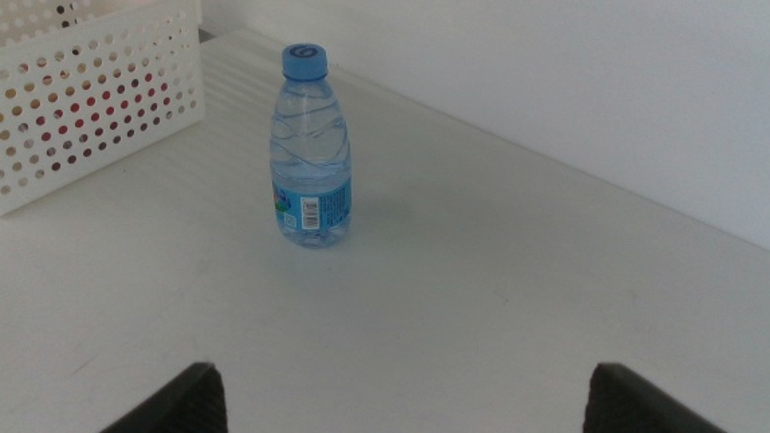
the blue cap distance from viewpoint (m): 0.419
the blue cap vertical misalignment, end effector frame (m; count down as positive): -0.044
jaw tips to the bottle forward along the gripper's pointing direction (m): 0.351
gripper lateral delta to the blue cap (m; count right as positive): -0.058
